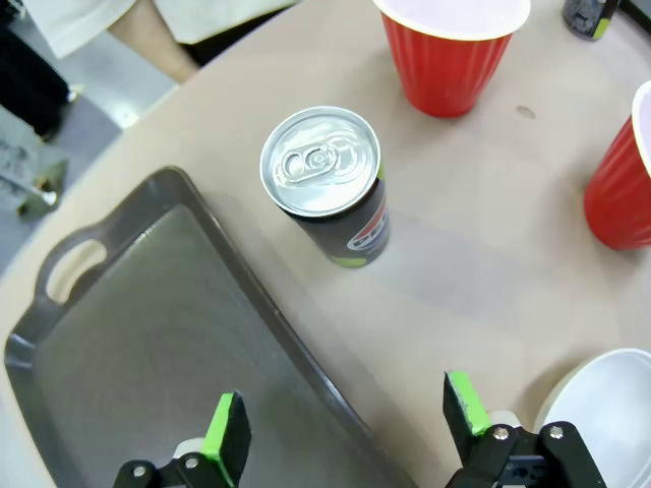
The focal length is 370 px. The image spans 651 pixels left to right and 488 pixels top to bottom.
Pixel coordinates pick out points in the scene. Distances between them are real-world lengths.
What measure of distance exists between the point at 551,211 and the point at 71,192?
0.434 meters

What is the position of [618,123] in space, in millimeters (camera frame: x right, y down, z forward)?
(254, -109, 232)

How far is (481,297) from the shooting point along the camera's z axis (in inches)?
9.02

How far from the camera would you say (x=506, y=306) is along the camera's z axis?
22.5cm

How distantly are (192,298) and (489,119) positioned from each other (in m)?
0.265

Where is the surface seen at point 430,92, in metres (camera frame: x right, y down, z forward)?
(0.071, -0.106, 0.225)

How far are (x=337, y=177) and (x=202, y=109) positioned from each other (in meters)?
0.220

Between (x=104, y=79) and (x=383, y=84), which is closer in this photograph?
(x=383, y=84)

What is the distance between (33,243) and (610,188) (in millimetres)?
514

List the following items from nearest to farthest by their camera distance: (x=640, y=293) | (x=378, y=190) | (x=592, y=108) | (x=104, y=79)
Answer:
(x=378, y=190)
(x=640, y=293)
(x=592, y=108)
(x=104, y=79)

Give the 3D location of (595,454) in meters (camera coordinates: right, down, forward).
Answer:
(0.199, 0.151, 0.187)

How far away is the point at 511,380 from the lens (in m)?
0.214

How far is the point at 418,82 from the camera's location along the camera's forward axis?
22.2cm

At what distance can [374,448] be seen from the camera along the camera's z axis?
21.3 centimetres

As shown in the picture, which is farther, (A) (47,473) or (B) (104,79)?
(B) (104,79)

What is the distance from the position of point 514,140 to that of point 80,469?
1.557 feet

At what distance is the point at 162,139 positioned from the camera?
0.304m

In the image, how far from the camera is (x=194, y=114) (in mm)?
303

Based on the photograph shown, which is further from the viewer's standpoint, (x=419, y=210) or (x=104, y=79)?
(x=104, y=79)

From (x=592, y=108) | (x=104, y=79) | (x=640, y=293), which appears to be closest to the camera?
(x=640, y=293)

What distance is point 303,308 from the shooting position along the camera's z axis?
248 millimetres

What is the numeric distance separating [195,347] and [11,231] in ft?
6.911

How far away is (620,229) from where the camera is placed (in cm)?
18.5
